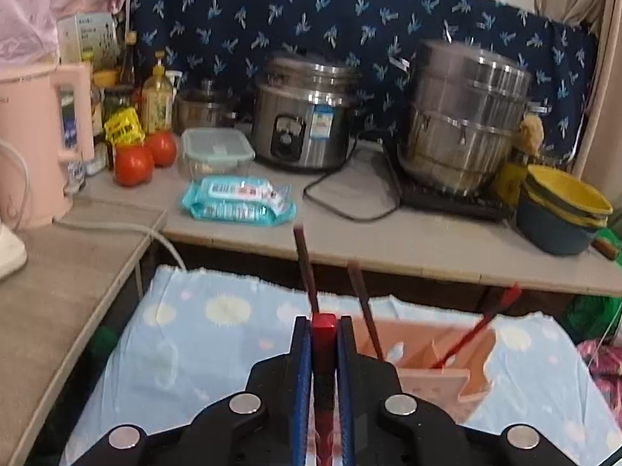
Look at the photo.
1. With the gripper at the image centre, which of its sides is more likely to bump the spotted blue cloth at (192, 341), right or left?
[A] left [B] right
[A]
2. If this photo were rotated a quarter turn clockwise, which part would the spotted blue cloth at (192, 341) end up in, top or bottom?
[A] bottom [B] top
[B]
